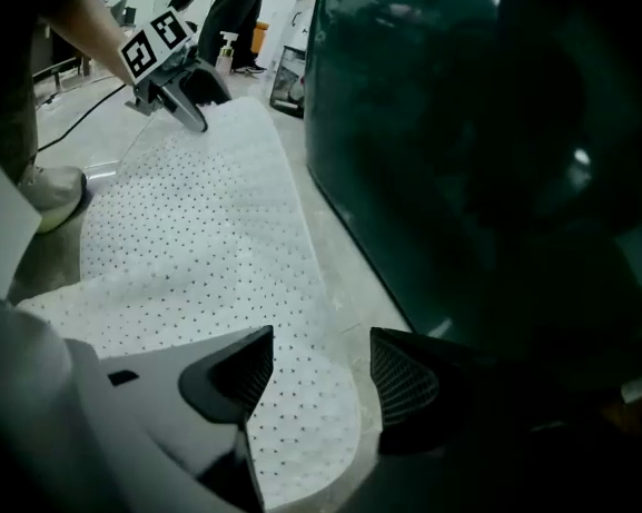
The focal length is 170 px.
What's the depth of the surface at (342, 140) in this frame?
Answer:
approx. 27.9 cm
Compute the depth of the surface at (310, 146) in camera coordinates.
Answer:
approx. 37.1 cm
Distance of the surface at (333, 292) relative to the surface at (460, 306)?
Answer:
approx. 20.0 cm
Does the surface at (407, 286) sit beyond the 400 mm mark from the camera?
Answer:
no
